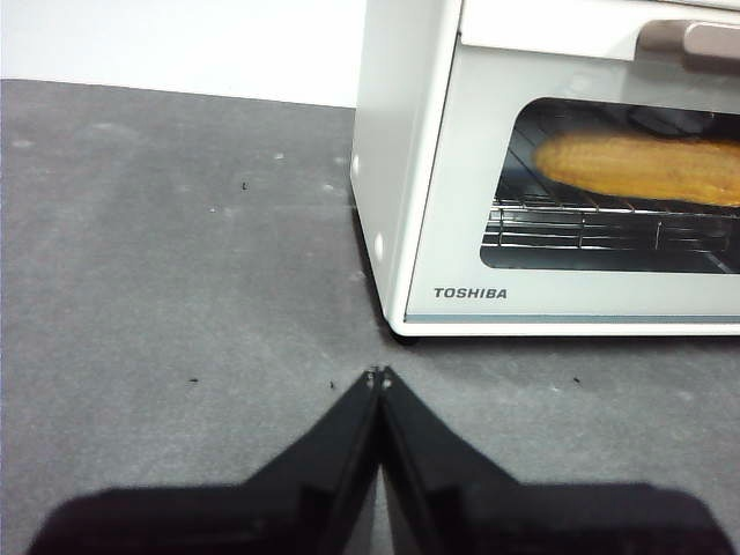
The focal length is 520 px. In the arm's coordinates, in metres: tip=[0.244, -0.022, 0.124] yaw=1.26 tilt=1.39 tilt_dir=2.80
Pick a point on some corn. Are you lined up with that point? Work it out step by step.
Corn: pixel (642, 167)
Spot straight below the gripper: below the picture
Error right in the picture ~ 0.126 m
Error up in the picture ~ 0.155 m
Picture right, in the arm's axes = (cos(yaw), sin(yaw)) = (cos(1.26), sin(1.26)) = (0.306, 0.952)
Picture up, in the arm's axes = (-sin(yaw), cos(yaw)) = (-0.952, 0.306)
Move = error right * picture right + error up * picture up = 0.126 * (0.306, 0.952) + 0.155 * (-0.952, 0.306) = (-0.109, 0.167) m
Goal = tip + move = (0.244, -0.022) + (-0.109, 0.167) = (0.135, 0.145) m
Length of the move = sqrt((-0.109)**2 + 0.167**2) = 0.199 m
Lined up (within 0.02 m)? 0.199 >= 0.02, so no
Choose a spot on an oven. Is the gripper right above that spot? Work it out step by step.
Oven: pixel (428, 149)
Spot straight below the gripper: below the picture
Error right in the picture ~ 0.020 m
Error up in the picture ~ 0.135 m
Picture right, in the arm's axes = (cos(yaw), sin(yaw)) = (cos(1.26), sin(1.26)) = (0.306, 0.952)
Picture up, in the arm's axes = (-sin(yaw), cos(yaw)) = (-0.952, 0.306)
Move = error right * picture right + error up * picture up = 0.020 * (0.306, 0.952) + 0.135 * (-0.952, 0.306) = (-0.122, 0.060) m
Goal = tip + move = (0.244, -0.022) + (-0.122, 0.060) = (0.122, 0.038) m
Length of the move = sqrt((-0.122)**2 + 0.060**2) = 0.136 m
Lined up (within 0.02 m)? 0.136 >= 0.02, so no
